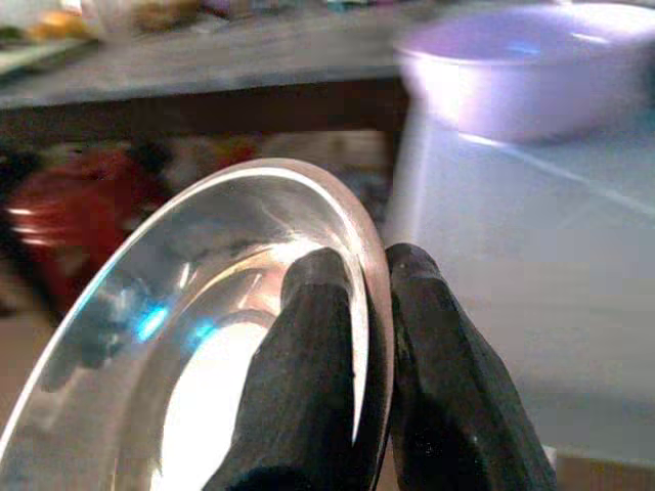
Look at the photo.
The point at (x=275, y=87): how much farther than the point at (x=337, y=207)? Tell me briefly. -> Roughly 14.1 in.
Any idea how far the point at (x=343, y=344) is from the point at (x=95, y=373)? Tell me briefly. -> Just about 5.6 in.
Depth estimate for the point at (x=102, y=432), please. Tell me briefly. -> The camera is 6.0 in from the point at (x=102, y=432).
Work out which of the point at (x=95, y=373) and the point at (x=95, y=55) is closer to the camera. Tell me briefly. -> The point at (x=95, y=373) is nearer.
